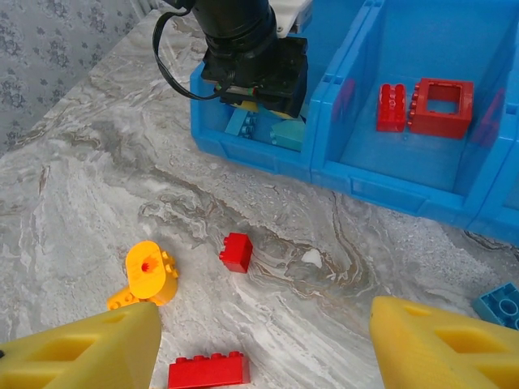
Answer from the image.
Can you tell me which way the gripper should slide sideways to line up with the blue brick located at 498,303?

Right.

Relative to the blue brick located at 498,303, tell me if the small red brick located at 236,251 is right or left in the image.

Left.

From the camera's view, compared with the blue brick located at 498,303, is the blue bin located at 268,154 right or left?

Left.

